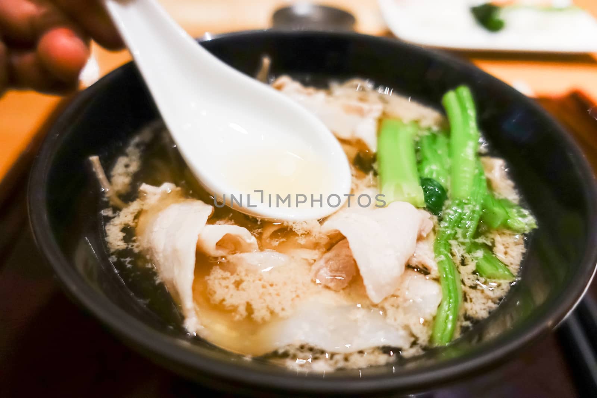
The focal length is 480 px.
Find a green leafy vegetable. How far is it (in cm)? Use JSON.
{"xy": [447, 277], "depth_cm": 15.4}
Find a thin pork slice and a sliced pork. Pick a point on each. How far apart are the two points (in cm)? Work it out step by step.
Thin pork slice: pixel (177, 250), depth ≈ 15.1 cm
Sliced pork: pixel (379, 242), depth ≈ 15.3 cm
Gap in the image plane ≈ 6.4 cm
Depth gap = 15.3 - 15.1 = 0.2 cm
Straight-line distance = sqrt(gap in the image plane^2 + depth gap^2) = sqrt(6.4^2 + 0.2^2) = 6.4 cm
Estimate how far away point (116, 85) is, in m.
0.182
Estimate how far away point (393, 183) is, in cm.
18.0
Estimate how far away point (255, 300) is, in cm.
15.2
